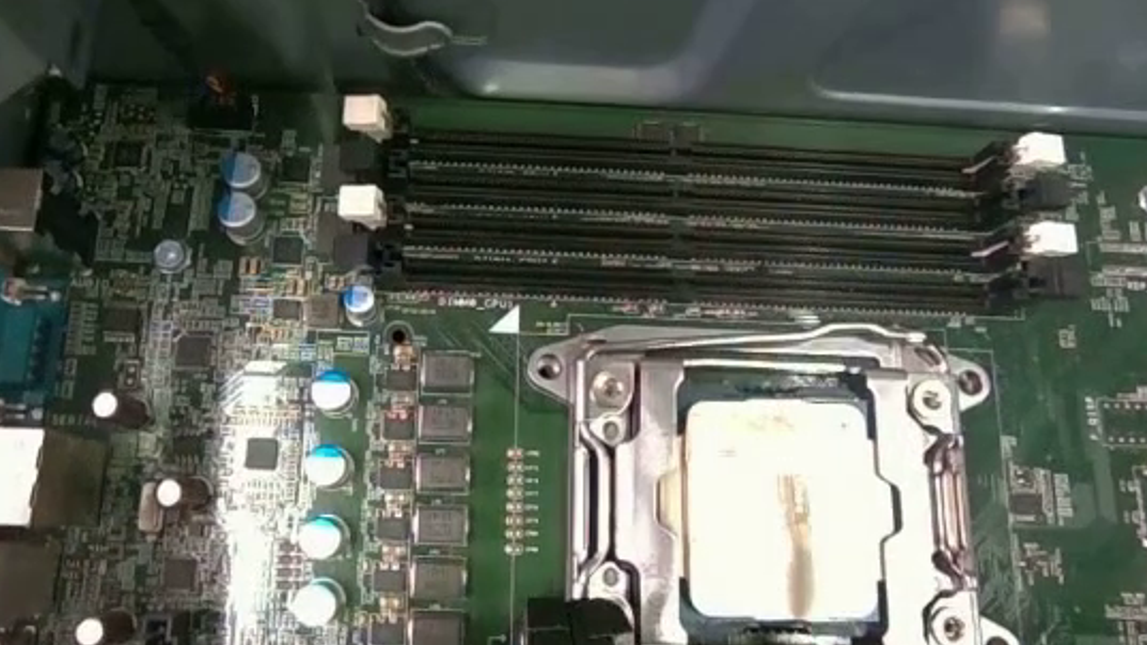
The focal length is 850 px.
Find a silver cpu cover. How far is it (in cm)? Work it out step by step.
Location: (770, 494)
Endpoints: (572, 515), (965, 511)
Span in pixels = √((965 − 572)² + (515 − 511)²) = 393 px
True span ≈ 8.2 cm
Depth = focal length × true span / span in pixels = 850 × 8.2 / 393 = 17.7 cm
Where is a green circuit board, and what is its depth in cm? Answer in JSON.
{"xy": [1088, 436], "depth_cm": 18.7}
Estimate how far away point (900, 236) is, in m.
0.192
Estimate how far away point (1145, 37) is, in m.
0.168
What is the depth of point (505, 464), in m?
0.177
